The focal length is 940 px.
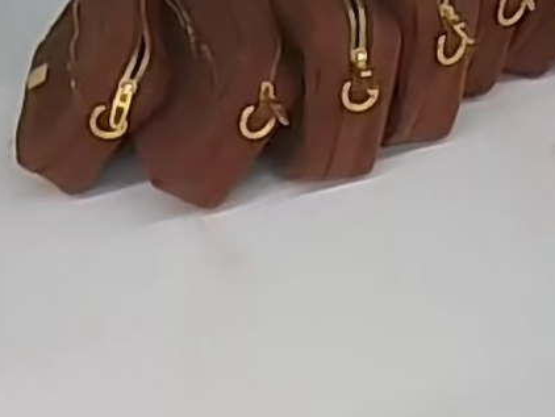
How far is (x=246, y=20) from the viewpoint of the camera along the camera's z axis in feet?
1.942

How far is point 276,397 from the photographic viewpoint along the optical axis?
51.7 cm

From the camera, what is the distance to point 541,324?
52.7cm

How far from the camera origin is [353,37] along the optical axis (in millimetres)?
570

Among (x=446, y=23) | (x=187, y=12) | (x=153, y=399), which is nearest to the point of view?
(x=153, y=399)

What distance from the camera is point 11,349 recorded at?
56.7 cm

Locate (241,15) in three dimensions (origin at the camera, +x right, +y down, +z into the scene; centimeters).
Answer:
(-2.3, -12.4, 59.9)

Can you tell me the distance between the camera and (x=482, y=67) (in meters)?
0.661

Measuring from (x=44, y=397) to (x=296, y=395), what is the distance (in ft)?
0.465

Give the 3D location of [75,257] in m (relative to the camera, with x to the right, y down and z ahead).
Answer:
(-0.129, 0.031, 0.614)

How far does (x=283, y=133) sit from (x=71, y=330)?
0.610 feet

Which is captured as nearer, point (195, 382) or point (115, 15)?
point (195, 382)

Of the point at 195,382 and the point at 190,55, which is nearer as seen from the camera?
the point at 195,382

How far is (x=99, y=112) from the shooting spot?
23.58 inches

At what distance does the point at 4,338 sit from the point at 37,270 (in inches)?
2.11

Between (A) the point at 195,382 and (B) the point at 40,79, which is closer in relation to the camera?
(A) the point at 195,382

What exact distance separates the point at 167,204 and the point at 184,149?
5.2cm

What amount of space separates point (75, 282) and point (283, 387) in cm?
15.9

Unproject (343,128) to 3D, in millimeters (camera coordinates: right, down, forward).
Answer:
(42, -50, 588)

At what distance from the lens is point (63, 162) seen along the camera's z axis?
2.105 feet

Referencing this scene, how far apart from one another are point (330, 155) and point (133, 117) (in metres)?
0.134

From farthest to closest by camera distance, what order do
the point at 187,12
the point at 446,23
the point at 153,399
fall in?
the point at 187,12 > the point at 446,23 > the point at 153,399

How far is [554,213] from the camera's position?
1.931ft
